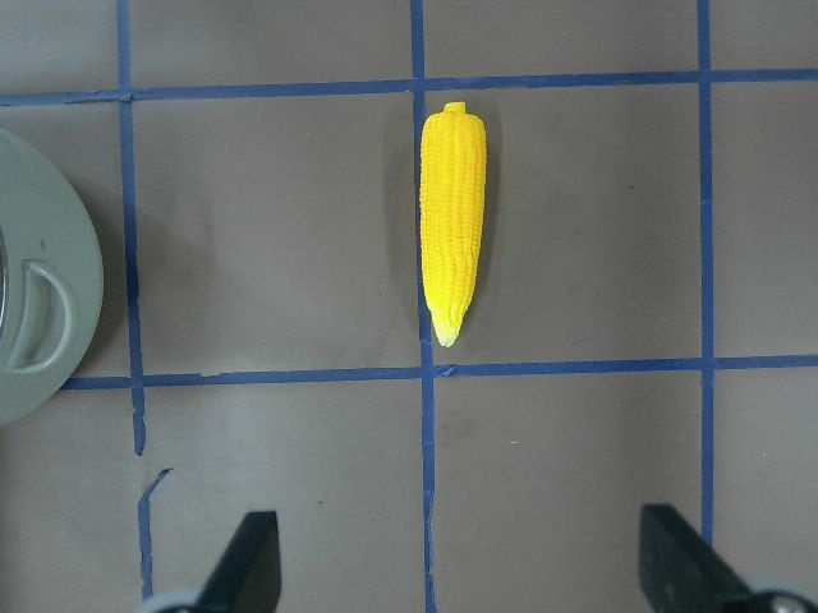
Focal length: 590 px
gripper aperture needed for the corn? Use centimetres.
4.6
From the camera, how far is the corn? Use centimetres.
44.3
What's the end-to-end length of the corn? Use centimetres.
18.9
